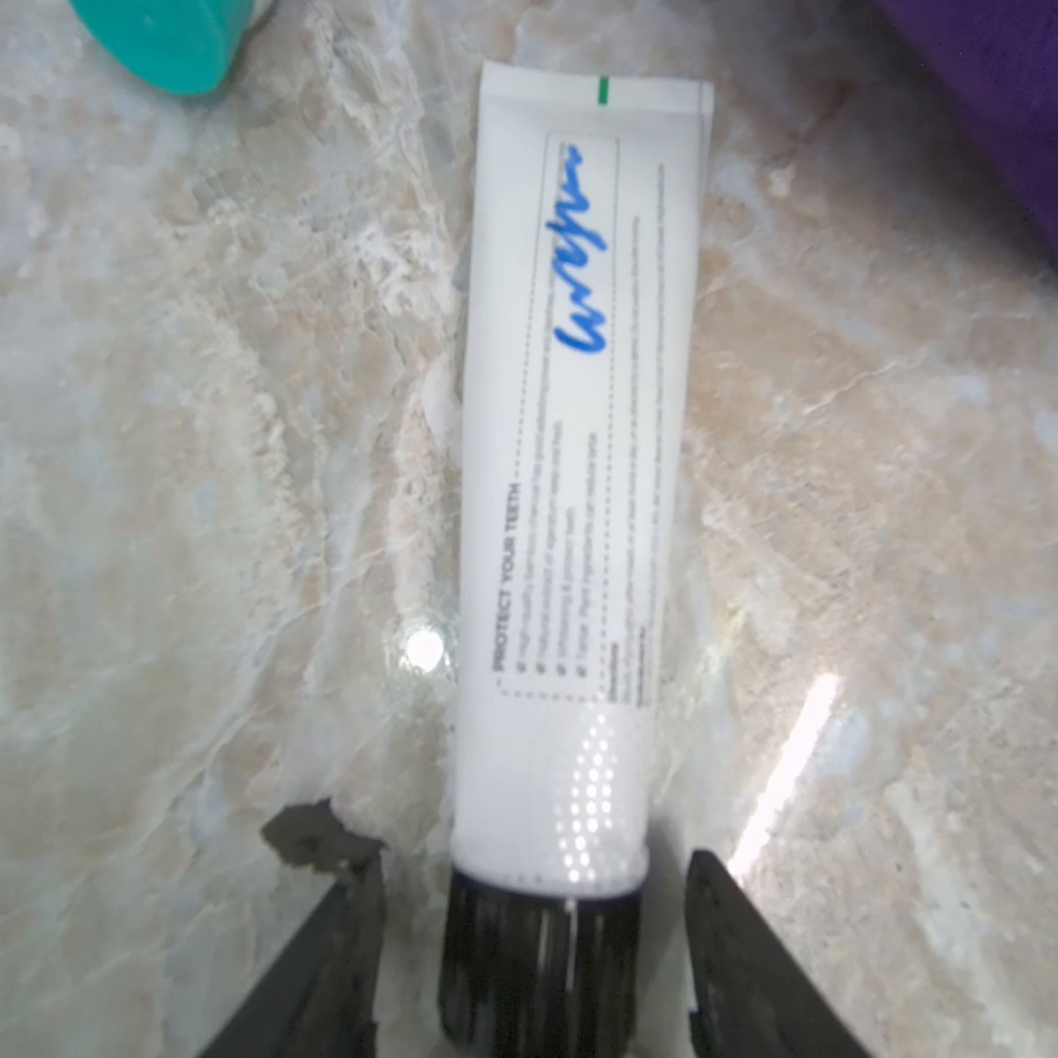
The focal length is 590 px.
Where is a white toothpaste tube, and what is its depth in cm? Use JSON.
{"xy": [593, 148], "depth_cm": 11.5}
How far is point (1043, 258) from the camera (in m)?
0.125
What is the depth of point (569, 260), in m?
0.109
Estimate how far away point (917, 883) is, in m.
0.102
